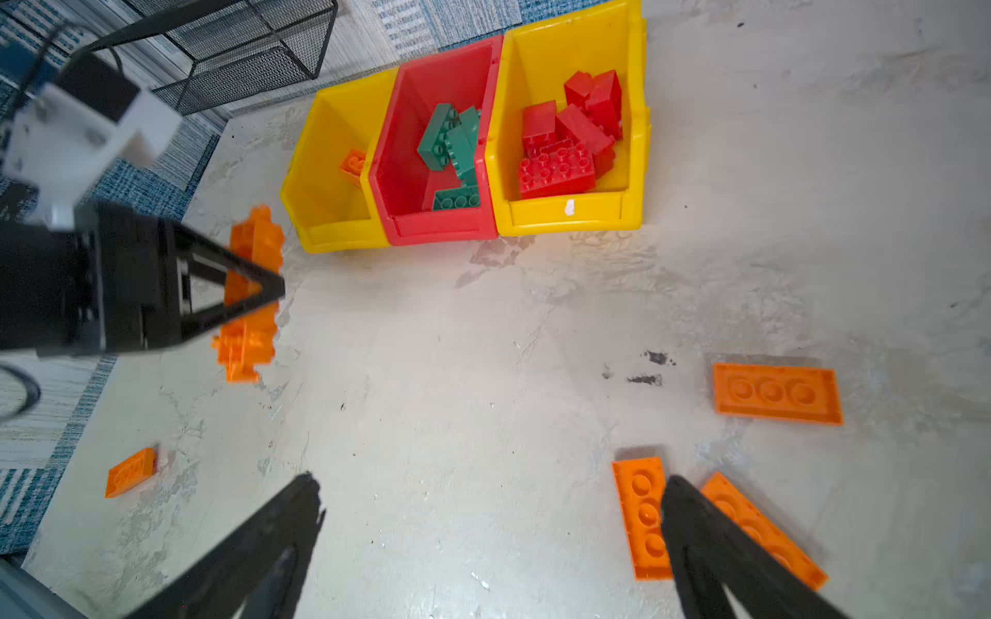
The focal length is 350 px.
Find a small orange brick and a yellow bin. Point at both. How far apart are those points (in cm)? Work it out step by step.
Small orange brick: pixel (638, 473), depth ≈ 23.6 cm
Yellow bin: pixel (593, 42), depth ≈ 31.5 cm
Offset in the image plane ≈ 33.0 cm
Depth offset = 31.5 - 23.6 = 7.9 cm
Distance = sqrt(offset in the image plane^2 + depth offset^2) = sqrt(33.0^2 + 7.9^2) = 33.9 cm
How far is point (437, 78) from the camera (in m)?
0.38
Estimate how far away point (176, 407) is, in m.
0.44
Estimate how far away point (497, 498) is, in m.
0.27
